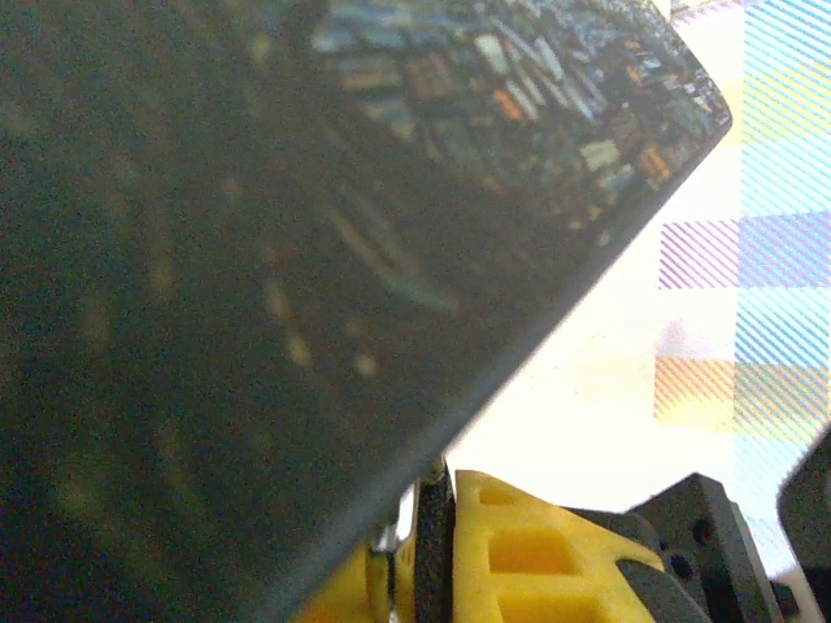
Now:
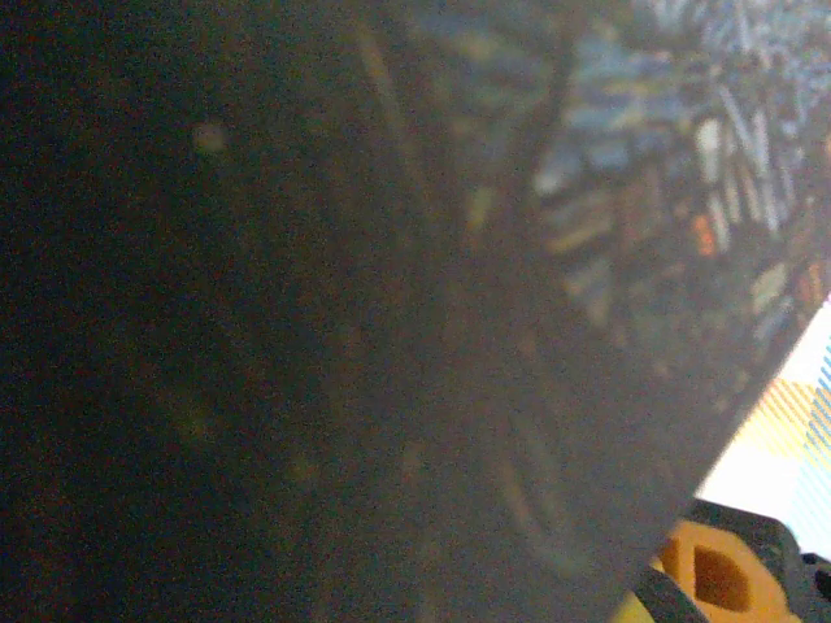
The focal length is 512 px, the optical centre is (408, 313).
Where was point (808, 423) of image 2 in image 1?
[734, 396]
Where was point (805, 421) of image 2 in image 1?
[731, 394]
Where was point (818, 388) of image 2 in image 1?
[736, 363]
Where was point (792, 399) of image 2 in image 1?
[716, 376]
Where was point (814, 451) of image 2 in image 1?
[743, 421]
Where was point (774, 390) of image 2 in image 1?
[699, 370]
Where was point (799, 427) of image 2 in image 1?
[726, 402]
